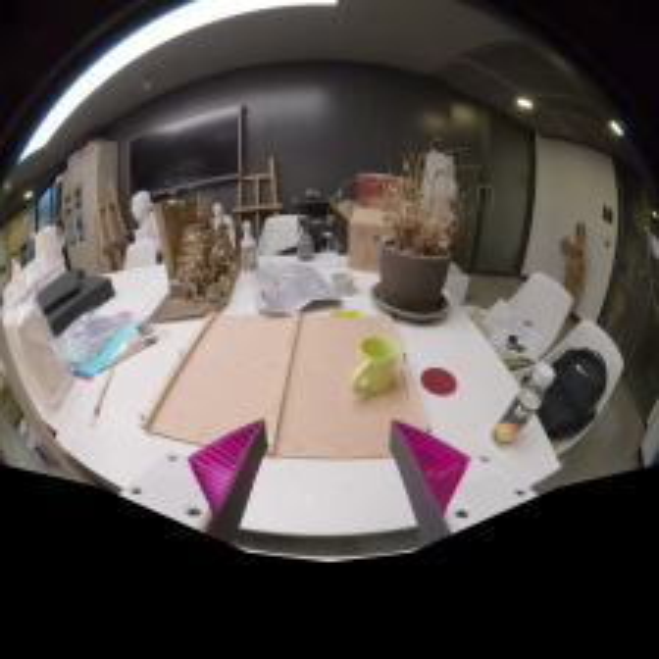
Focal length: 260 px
Question: Tell me if the small red disc near <439, 380> is farther away than the potted plant near <419, 266>. Write 1 for yes and 0 for no.
Answer: 0

Question: Compute the depth of the brown board near <266, 378> in camera coordinates.
Answer: Roughly 549 millimetres.

Question: Which sits further from the lens, the white table near <310, 492> or the point at <207, 319>?
Answer: The point at <207, 319>.

Question: Would you say the point at <266, 207> is behind the yellow-green cup near <378, 366>, depth-wise, from the camera's view? Write 1 for yes and 0 for no.
Answer: 1

